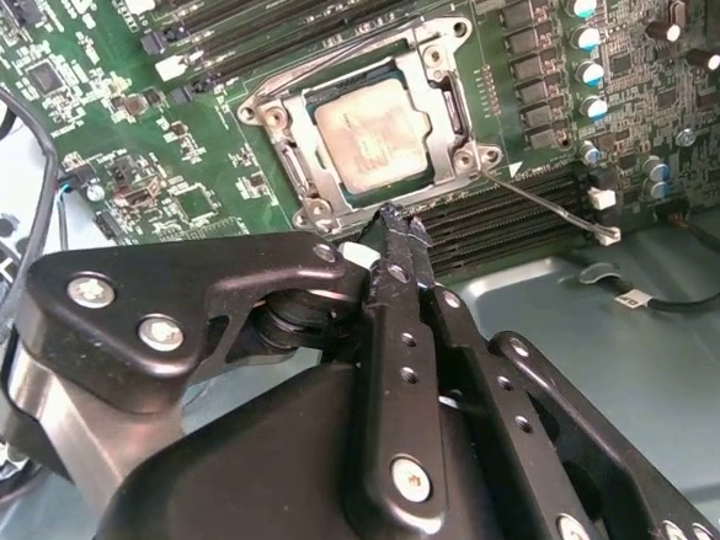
**How far away from the viewer does the spot at pixel [303, 337] sit? Answer in a sentence.**
The range from the camera to the spot at pixel [303, 337] is 0.109 meters.

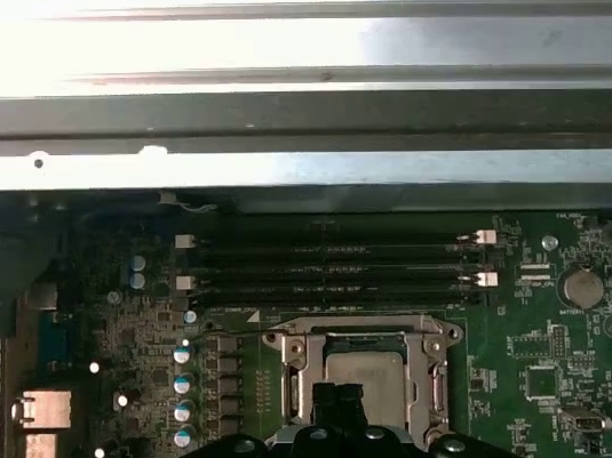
**How far away from the viewer does the spot at pixel [109, 404] sit? Answer in a sentence.**
The range from the camera to the spot at pixel [109, 404] is 0.232 meters.

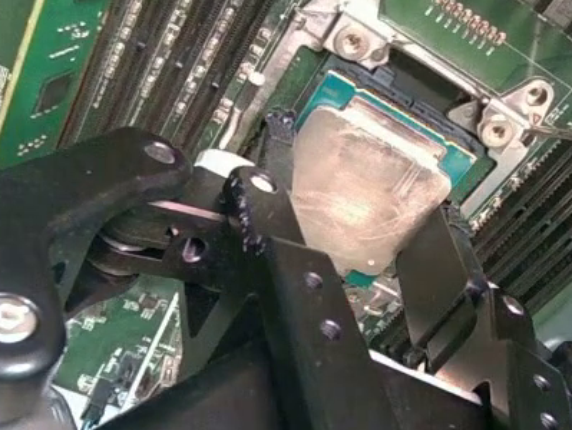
**How far away from the viewer does the spot at pixel [23, 135] sit? Answer in a sentence.**
The range from the camera to the spot at pixel [23, 135] is 0.138 meters.

